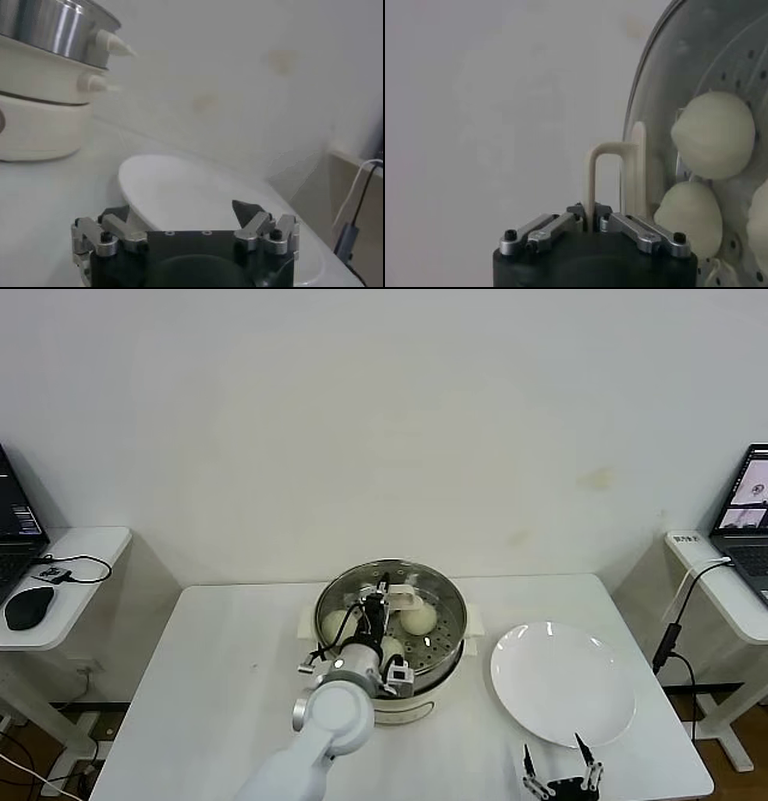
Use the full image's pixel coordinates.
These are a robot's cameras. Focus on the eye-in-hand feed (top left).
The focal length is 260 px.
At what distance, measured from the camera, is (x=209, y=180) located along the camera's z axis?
1.690ft

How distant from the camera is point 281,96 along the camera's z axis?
73.4 cm

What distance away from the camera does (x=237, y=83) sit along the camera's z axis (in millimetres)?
715

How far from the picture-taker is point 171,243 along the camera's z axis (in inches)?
5.88

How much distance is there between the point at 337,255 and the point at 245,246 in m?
0.526

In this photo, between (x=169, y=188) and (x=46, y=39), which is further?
(x=169, y=188)

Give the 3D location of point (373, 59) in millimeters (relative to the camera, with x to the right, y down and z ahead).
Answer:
(490, -227, 737)

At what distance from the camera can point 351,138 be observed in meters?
0.779

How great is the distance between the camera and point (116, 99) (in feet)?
2.275

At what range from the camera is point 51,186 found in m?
0.302

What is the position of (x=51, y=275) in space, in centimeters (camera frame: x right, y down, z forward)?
(-10.9, 10.3, 18.9)

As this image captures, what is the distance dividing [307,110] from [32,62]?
0.690m

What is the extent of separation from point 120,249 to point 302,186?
0.757 meters

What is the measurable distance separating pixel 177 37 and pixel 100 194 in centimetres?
49.2

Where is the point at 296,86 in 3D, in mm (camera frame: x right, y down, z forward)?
(287, -155, 732)

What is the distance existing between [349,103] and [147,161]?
62.3 cm

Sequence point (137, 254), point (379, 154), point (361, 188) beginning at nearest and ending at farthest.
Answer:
1. point (137, 254)
2. point (361, 188)
3. point (379, 154)

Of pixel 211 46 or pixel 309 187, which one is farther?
pixel 309 187

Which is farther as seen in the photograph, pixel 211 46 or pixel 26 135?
pixel 211 46

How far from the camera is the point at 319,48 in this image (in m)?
0.716

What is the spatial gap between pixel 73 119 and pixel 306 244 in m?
0.384

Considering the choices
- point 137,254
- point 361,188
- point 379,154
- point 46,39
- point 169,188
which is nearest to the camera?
point 137,254

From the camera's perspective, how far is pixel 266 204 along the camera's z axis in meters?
0.495
